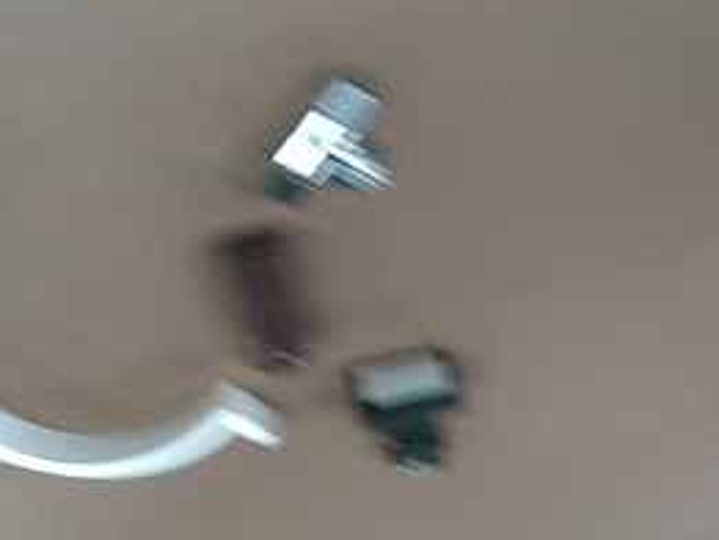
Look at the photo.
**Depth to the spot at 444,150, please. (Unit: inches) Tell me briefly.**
Depth: 18.8 inches.

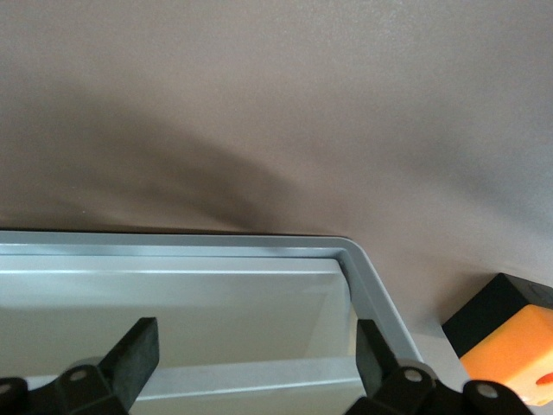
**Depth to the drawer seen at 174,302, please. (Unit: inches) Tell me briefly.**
Depth: 7.6 inches.

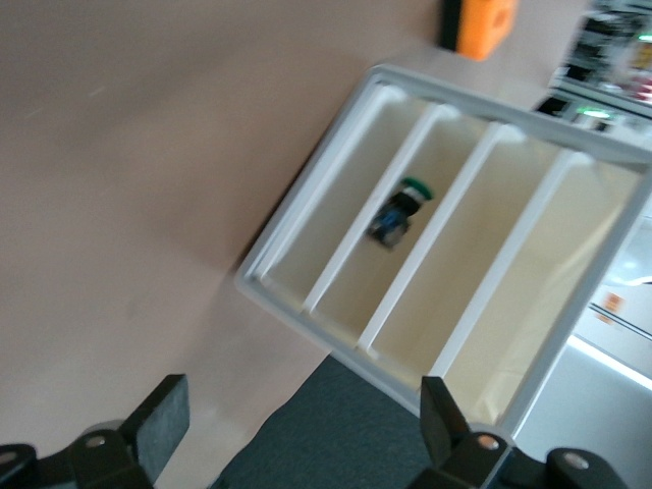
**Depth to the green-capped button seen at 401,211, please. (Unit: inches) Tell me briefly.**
Depth: 16.7 inches.

